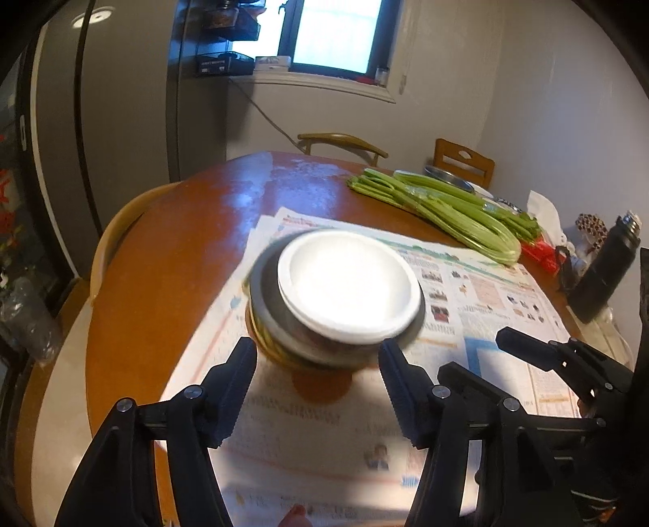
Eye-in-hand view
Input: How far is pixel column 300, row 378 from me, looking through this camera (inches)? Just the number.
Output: 8.0
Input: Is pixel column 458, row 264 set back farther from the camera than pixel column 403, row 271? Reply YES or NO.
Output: YES.
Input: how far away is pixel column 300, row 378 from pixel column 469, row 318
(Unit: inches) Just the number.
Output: 9.0
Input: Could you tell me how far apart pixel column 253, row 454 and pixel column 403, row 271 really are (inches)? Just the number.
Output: 7.4
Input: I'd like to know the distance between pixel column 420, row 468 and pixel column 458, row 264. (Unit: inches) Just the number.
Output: 12.8
